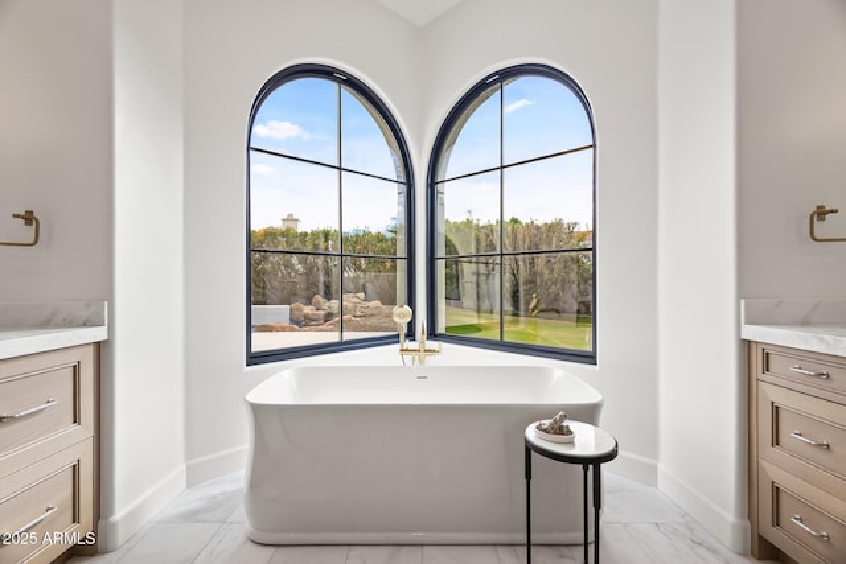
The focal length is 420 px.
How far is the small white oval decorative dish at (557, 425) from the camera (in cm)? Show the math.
Edges: (534, 430), (573, 430)
True size ≈ 13.7 cm
Apparent size = 573 - 534 = 39 px
Depth = focal length * true size / apparent size = 420 * 13.7 / 39 = 147.5 cm
